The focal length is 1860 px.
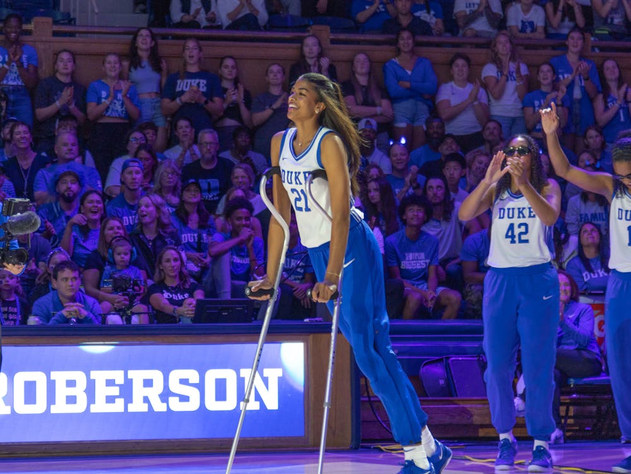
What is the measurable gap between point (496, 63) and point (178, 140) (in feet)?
13.6

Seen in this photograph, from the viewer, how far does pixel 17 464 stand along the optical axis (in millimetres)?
11328

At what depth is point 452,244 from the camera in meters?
17.9

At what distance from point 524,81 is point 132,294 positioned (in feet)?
25.5

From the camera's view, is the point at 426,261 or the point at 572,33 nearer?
the point at 426,261

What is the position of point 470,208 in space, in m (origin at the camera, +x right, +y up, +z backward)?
(0.93, 0.17, -11.18)

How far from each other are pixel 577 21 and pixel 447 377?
10170mm

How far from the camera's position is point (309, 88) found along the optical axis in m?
8.82

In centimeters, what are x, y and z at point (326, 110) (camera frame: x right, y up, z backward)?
(5, 61, -895)

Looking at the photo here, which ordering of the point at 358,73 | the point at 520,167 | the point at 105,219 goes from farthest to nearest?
the point at 358,73, the point at 105,219, the point at 520,167

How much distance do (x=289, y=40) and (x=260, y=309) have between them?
819 cm

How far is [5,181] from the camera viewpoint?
54.4 ft

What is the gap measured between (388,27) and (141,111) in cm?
382

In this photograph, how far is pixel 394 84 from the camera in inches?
786

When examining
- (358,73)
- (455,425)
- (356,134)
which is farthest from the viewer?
(358,73)

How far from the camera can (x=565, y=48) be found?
22.3 metres

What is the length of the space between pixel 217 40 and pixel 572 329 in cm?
791

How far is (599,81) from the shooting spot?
21266 millimetres

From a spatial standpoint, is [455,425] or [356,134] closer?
[356,134]

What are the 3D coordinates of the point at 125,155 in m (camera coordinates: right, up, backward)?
(-1.84, 0.79, -18.02)

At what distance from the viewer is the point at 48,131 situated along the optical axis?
714 inches

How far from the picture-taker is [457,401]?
12977 millimetres

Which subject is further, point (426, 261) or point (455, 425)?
point (426, 261)
